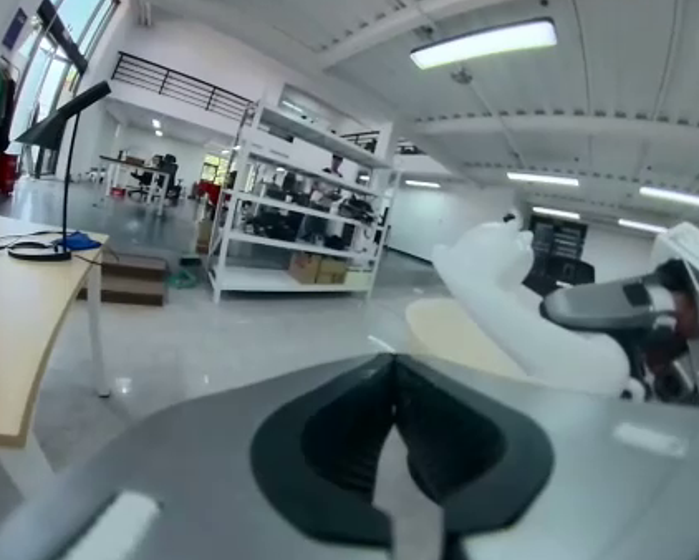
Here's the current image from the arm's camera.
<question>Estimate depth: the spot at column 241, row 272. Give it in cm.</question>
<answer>I'd say 258.0 cm.</answer>
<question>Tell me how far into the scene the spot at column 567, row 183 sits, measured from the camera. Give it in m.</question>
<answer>Close to 2.781 m.</answer>
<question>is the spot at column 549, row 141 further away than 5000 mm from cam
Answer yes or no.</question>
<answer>no</answer>
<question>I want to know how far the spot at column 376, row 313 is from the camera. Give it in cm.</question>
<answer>Looks like 298.8 cm.</answer>
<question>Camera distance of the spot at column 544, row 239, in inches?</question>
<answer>Roughly 185.1 in.</answer>
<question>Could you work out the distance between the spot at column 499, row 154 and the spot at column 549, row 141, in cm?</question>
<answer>I'd say 111.1 cm.</answer>
